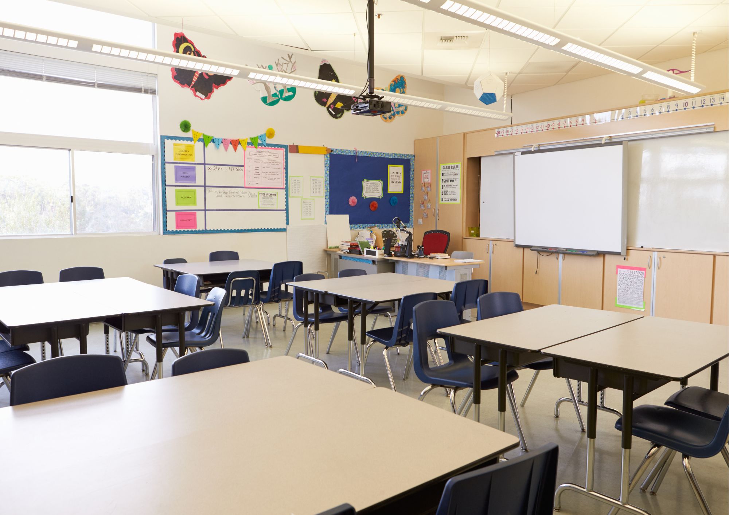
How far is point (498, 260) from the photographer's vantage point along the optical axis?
7.89m

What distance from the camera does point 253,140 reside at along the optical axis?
7566 millimetres

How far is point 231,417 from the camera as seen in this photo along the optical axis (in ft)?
5.75

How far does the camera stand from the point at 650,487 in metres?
2.67

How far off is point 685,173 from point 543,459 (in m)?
5.71

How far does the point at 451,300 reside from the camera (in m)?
4.34

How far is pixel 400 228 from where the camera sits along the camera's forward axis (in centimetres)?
886

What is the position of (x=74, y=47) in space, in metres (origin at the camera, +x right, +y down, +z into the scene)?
(-2.36, -1.71, 4.38)

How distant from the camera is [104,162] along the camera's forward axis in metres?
6.60

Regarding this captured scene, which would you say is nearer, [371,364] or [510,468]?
[510,468]

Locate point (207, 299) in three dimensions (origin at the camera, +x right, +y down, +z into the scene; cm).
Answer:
(-116, 31, 398)

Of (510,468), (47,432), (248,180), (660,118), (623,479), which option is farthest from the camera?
(248,180)

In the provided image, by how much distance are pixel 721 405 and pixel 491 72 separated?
5.67 m

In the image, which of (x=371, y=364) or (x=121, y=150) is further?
(x=121, y=150)

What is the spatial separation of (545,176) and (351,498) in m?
6.56

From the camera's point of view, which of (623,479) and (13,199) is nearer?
(623,479)

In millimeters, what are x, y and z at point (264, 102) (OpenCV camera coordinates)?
(-1423, -2203, 7629)

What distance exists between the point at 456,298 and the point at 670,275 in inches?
123

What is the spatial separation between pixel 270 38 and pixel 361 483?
227 inches

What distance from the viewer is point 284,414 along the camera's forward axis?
178 cm

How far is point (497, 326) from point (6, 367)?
2831mm

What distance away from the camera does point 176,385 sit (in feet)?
6.81

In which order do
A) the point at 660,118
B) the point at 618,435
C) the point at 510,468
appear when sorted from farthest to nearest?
the point at 660,118 > the point at 618,435 > the point at 510,468
